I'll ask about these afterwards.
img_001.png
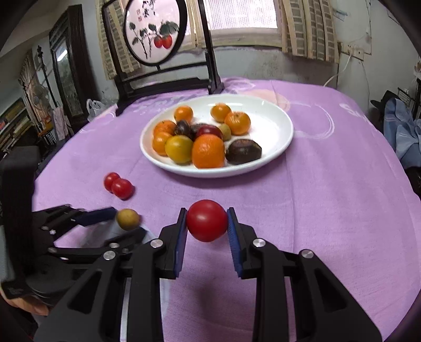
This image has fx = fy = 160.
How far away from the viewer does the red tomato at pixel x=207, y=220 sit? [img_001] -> About 10.3 centimetres from the camera.
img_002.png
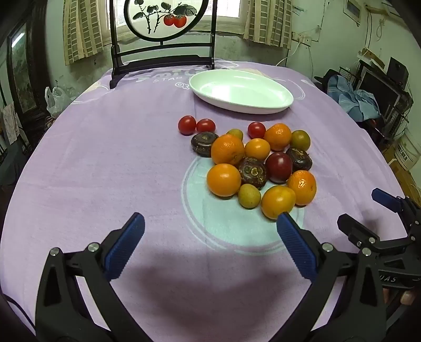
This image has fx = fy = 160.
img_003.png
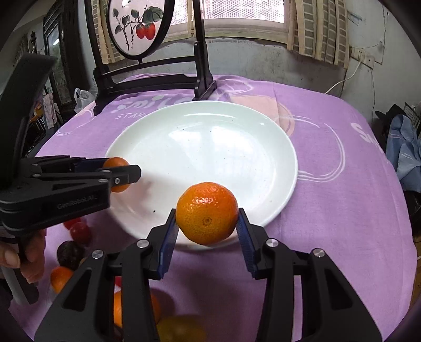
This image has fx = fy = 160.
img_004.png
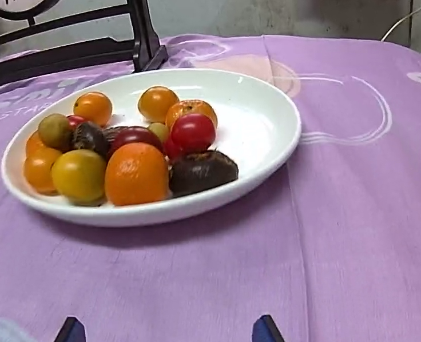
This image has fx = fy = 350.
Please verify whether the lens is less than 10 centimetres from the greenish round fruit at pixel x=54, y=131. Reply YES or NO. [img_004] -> NO.
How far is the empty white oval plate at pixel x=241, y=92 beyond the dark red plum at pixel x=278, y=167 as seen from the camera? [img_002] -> It's 18.6 centimetres farther away.
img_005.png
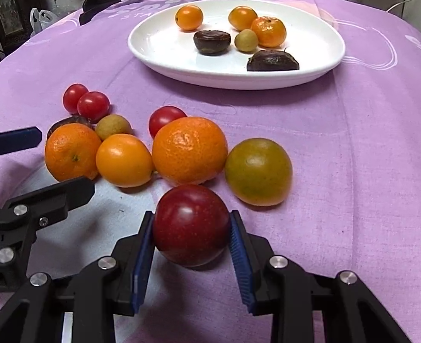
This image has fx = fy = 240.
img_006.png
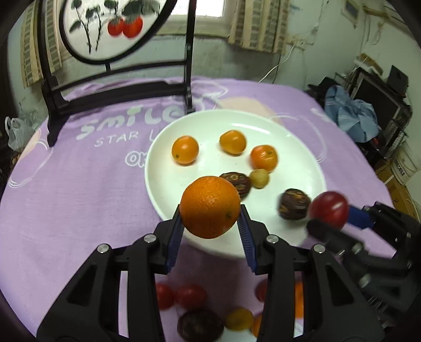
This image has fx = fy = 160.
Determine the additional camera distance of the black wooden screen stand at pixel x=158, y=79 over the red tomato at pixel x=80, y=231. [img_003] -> I'd say 22.0 centimetres.
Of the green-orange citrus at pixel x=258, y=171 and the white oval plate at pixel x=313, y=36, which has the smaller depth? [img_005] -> Looks like the green-orange citrus.
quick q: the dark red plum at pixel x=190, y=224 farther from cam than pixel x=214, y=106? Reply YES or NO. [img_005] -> NO.
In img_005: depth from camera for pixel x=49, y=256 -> Roughly 12.5 centimetres from the viewpoint.
